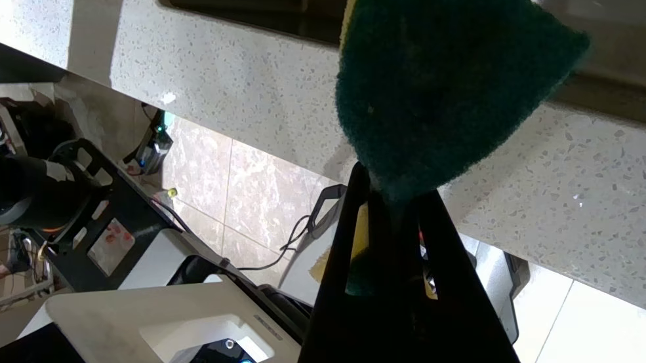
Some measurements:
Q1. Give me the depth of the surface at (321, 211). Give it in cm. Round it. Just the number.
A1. 117

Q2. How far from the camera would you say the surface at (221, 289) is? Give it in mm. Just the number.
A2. 466

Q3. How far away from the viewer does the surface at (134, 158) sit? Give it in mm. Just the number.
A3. 1937

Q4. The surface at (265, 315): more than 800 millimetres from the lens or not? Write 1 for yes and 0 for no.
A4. 0

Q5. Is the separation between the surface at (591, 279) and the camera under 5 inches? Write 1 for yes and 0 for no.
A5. 0

